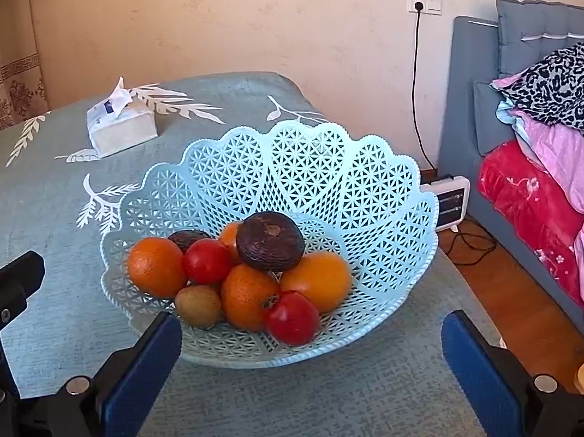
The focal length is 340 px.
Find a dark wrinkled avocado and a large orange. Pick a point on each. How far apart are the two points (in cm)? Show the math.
Dark wrinkled avocado: pixel (269, 241), depth ~ 18.1 cm
Large orange: pixel (316, 280), depth ~ 18.4 cm
Offset in the image plane ~ 3.4 cm
Depth offset = 18.4 - 18.1 = 0.3 cm
Straight-line distance = sqrt(offset in the image plane**2 + depth offset**2) = sqrt(3.4**2 + 0.3**2) = 3.4 cm
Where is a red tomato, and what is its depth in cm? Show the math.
Pixel: (207, 260)
Edges: (194, 283), (219, 242)
Apparent size = sqrt((219 - 194)**2 + (283 - 242)**2) = 48 px
True size ~ 2.8 cm
Depth = focal length * true size / apparent size = 340 * 2.8 / 48 = 19.8 cm
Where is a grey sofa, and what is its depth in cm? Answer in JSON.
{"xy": [465, 127], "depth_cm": 134.3}
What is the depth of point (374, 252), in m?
0.22
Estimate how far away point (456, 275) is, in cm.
22.5
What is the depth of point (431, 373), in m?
0.16
